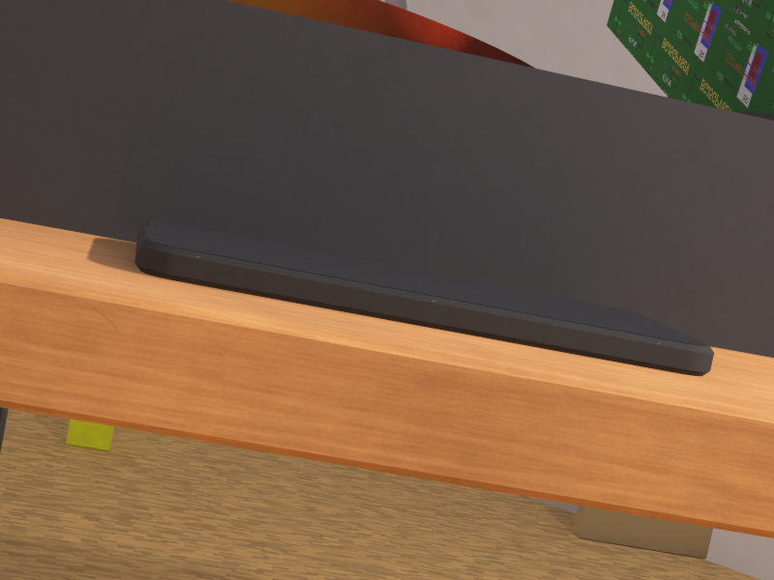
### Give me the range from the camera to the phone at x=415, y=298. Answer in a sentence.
The depth of the phone at x=415, y=298 is 0.400 metres.

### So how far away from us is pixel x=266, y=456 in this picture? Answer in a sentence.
The image puts pixel x=266, y=456 at a depth of 3.791 metres.

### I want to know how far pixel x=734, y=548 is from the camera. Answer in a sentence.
The distance between the camera and pixel x=734, y=548 comes out to 3.602 metres.

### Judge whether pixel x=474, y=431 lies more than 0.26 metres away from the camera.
yes

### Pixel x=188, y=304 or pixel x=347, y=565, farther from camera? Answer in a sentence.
Comparing pixel x=347, y=565 and pixel x=188, y=304, the more distant object is pixel x=347, y=565.

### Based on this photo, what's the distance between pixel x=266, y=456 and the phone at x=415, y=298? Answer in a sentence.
The phone at x=415, y=298 lies at a distance from pixel x=266, y=456 of about 3.427 metres.

